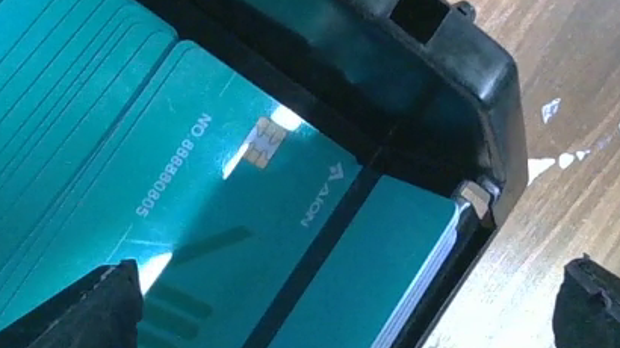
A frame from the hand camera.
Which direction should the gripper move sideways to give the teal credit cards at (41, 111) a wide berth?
Right
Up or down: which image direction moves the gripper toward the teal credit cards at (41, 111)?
Up
